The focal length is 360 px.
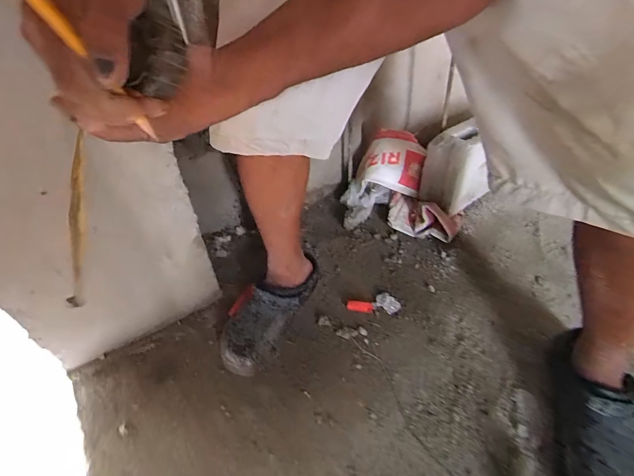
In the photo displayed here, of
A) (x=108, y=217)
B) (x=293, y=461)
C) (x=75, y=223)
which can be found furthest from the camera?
(x=293, y=461)

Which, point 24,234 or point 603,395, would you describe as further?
point 603,395

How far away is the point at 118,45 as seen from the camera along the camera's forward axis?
0.226 meters

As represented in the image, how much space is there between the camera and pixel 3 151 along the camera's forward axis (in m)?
0.396

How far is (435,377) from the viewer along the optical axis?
651 millimetres

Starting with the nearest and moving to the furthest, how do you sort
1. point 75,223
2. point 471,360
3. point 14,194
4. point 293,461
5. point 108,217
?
1. point 75,223
2. point 14,194
3. point 108,217
4. point 293,461
5. point 471,360

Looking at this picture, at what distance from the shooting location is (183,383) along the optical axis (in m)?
0.648

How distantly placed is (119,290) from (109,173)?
0.735ft

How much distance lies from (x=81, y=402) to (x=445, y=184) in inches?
34.03

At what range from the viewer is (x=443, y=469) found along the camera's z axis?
546 mm

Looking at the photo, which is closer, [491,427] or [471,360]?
[491,427]

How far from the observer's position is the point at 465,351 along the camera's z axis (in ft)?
2.243

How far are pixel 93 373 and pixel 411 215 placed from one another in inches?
29.79

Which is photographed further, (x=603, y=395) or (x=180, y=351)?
(x=180, y=351)

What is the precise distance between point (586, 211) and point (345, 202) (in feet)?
2.001

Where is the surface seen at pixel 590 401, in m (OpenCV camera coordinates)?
(0.400, 0.239, 0.527)

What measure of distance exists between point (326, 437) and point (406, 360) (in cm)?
20.0

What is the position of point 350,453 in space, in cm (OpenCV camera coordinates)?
(5.3, 33.9, 56.6)

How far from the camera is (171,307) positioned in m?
0.711

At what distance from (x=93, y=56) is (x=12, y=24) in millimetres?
219

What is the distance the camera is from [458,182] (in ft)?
2.877

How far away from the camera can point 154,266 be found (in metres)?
0.615

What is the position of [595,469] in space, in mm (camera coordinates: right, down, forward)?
(390, 324, 505)
